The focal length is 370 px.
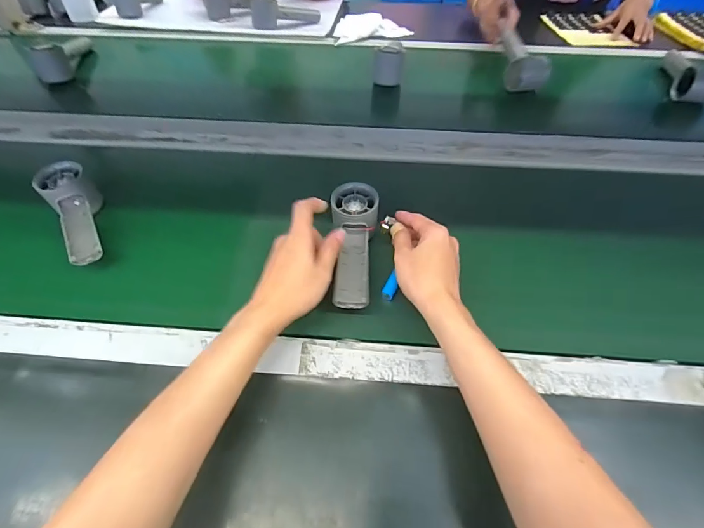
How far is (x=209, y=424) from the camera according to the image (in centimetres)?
27.5

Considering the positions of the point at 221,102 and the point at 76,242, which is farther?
the point at 221,102

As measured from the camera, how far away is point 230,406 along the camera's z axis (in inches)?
11.52

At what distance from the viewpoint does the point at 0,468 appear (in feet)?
1.60

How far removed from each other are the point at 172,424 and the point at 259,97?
3.214 ft

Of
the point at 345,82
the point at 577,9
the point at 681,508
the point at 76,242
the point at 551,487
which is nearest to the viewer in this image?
the point at 551,487

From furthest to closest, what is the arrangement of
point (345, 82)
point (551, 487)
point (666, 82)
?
1. point (345, 82)
2. point (666, 82)
3. point (551, 487)

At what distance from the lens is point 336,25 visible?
0.85m

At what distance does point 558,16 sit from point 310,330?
3.321 ft

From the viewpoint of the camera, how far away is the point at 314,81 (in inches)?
48.64

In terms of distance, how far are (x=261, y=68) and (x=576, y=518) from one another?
110.1 cm

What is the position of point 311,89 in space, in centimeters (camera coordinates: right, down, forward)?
(-13.7, -58.7, 124.5)

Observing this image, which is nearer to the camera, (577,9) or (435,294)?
(435,294)

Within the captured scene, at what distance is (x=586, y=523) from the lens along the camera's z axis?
0.684 feet

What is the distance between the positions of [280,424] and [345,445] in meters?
0.06

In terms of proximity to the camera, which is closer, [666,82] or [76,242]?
[76,242]

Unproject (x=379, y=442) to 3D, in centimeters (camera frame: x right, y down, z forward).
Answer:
(2.4, 15.9, 33.0)

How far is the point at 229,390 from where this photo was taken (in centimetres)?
29.2

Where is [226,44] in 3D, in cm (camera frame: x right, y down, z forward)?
(-30.9, -54.3, 91.2)

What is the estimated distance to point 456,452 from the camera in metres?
0.32

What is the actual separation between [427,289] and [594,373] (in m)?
0.19

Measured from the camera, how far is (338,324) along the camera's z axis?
0.43 meters

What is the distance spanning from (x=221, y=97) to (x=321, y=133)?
0.57 m
